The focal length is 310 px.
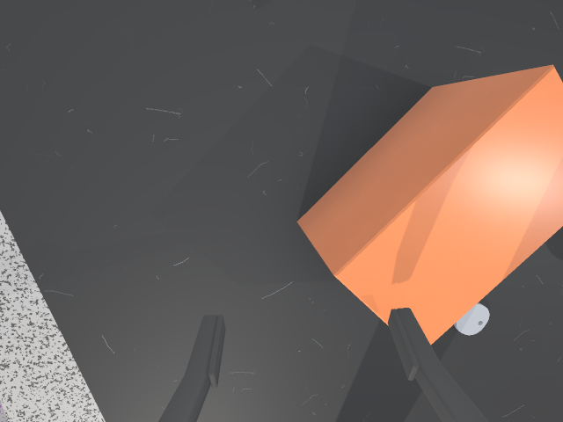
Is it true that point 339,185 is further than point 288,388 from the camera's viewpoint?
No

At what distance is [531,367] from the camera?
0.870ft

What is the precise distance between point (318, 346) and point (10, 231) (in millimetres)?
205

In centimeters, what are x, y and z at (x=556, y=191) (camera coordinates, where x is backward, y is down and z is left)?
(-13.1, -0.8, -11.7)

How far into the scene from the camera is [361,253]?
12.4 cm

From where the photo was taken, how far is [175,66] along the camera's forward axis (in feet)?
0.53

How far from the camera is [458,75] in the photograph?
186 mm

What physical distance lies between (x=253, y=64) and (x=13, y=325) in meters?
0.21

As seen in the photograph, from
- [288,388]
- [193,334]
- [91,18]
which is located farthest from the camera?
[288,388]

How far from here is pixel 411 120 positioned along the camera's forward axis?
17.5 cm

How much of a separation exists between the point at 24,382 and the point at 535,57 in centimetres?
38.1

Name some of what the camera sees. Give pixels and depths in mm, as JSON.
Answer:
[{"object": "box", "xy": [448, 198], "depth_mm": 123}, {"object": "key", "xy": [472, 320], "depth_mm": 237}]

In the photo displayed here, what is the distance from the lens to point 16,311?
0.18m

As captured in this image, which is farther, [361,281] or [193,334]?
[193,334]

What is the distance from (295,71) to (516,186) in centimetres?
12.1

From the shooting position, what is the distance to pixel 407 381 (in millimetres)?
247

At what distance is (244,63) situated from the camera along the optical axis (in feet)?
0.55

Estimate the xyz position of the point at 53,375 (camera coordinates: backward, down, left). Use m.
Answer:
(-0.197, 0.106, 0.147)
